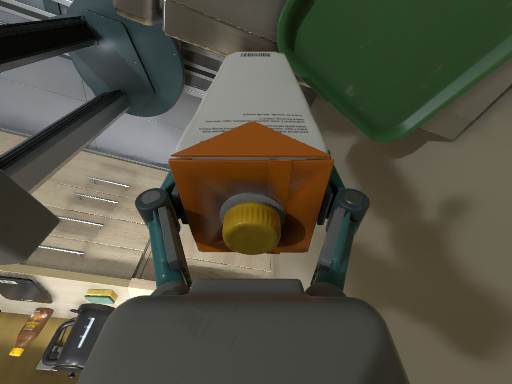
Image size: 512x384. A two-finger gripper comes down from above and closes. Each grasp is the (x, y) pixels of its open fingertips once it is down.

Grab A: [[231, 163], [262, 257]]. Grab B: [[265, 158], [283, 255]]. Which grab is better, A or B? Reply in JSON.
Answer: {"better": "A", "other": "blocked"}

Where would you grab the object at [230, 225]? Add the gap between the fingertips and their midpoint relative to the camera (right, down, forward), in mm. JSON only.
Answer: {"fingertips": [[225, 165], [272, 255]], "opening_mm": 67, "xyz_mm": [-1, 14, 102]}

